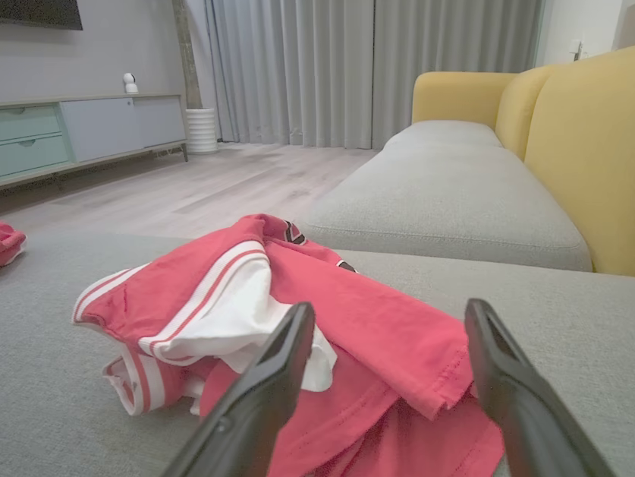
Prompt: Measure how far the surface at (360,150) and the surface at (96,452) are from each other.
Response: 3.70 metres

Prompt: Distance between the surface at (196,28) and the surface at (266,23) please
Response: 0.62 metres

Prompt: Camera-wise, the surface at (165,124) or the surface at (196,28), which is closer?
Response: the surface at (165,124)

Prompt: Given 0.29 metres, is the surface at (96,452) nearer the camera than that?
Response: yes

Prompt: The surface at (266,23): less than 6.6 metres from camera?
Response: yes

